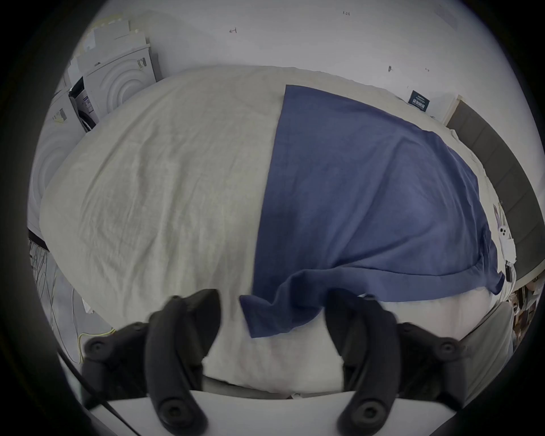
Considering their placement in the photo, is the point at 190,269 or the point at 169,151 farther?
the point at 169,151

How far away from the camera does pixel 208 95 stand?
30.9 cm

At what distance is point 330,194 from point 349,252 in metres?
0.067

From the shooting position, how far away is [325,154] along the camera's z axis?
0.204 metres

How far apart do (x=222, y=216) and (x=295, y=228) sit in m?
0.070

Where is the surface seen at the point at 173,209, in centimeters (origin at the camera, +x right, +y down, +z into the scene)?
(-10.7, -1.0, 15.1)

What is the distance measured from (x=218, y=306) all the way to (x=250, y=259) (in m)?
0.047

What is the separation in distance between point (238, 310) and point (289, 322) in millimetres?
41

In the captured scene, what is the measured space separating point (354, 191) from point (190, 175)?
0.653ft

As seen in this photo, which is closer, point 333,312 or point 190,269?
point 333,312

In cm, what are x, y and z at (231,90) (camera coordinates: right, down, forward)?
(-10.9, -33.4, 32.4)

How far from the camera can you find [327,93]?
0.941 ft

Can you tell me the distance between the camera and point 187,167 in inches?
7.16

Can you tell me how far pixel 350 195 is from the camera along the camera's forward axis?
17.3cm

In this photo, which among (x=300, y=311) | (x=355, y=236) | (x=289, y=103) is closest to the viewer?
(x=300, y=311)

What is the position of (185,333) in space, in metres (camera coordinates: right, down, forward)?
(-0.043, 0.056, 0.058)

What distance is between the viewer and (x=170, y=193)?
0.161m

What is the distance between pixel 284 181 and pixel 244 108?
21.0cm

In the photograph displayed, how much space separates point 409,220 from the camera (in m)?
0.162

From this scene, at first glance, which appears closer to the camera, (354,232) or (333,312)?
(333,312)

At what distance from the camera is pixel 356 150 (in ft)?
0.711

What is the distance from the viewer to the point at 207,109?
26.7 cm

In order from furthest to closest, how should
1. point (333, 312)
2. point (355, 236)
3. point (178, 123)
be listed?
point (178, 123), point (355, 236), point (333, 312)
